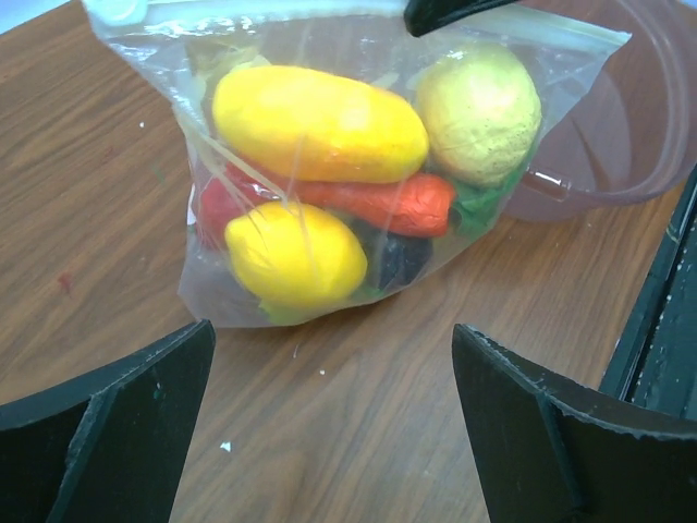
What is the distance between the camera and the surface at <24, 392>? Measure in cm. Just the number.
30.7
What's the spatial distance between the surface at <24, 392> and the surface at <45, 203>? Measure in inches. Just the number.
6.6
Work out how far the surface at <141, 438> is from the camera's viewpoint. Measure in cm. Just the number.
9.8
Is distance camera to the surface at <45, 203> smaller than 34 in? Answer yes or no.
Yes
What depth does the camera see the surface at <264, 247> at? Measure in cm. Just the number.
22.5
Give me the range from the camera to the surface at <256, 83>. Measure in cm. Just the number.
19.0
